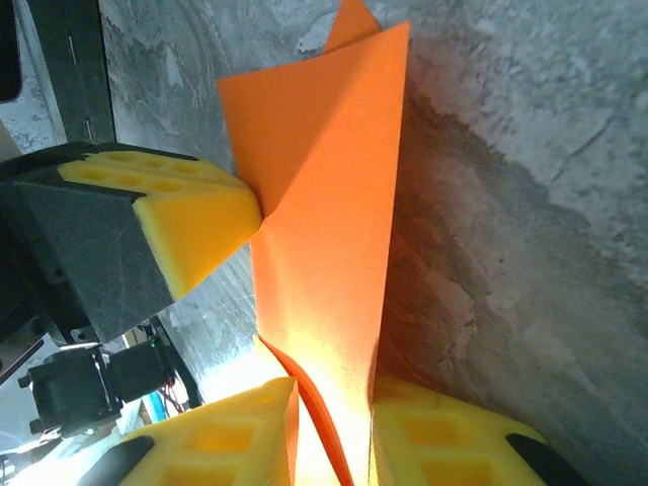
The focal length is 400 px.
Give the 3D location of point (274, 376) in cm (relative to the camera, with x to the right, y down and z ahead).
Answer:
(-2.3, 6.1, 18.1)

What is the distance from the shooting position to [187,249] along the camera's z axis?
4.80 inches

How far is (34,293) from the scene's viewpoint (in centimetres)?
13.1

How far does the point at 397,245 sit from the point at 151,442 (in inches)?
2.33

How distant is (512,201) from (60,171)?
5.04 inches

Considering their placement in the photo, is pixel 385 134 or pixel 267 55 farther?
pixel 267 55

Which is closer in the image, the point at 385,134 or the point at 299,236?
the point at 385,134

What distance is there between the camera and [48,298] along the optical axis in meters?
0.13

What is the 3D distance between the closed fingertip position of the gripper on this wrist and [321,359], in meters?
0.04

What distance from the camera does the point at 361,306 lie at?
0.10 meters

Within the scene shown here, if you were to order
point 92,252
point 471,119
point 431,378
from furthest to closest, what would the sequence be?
point 92,252
point 431,378
point 471,119

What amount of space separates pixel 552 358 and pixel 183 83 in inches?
6.79

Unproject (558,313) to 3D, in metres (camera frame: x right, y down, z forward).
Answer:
(0.036, 0.011, 0.061)

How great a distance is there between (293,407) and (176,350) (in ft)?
1.38

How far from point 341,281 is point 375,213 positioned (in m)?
0.03

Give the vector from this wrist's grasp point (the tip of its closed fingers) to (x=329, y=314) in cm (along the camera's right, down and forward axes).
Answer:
(0.0, -1.4, 2.7)

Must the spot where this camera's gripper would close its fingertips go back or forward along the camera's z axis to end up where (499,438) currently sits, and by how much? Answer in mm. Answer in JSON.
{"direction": "back", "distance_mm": 32}

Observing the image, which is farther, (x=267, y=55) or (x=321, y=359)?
(x=321, y=359)

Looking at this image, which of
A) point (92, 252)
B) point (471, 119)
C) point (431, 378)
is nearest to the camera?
point (471, 119)

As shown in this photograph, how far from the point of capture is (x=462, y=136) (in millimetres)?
66

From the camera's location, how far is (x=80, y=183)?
0.379 ft

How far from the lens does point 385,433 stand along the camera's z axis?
0.07 meters

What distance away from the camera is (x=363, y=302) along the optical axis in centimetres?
10.3

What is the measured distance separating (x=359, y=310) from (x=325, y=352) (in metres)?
0.03

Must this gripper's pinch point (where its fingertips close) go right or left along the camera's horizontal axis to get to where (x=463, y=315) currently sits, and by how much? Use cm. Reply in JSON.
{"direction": "right", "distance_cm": 2.6}

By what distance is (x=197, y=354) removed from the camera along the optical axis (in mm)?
348

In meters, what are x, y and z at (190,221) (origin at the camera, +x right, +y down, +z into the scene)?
(-0.041, -0.007, 0.121)
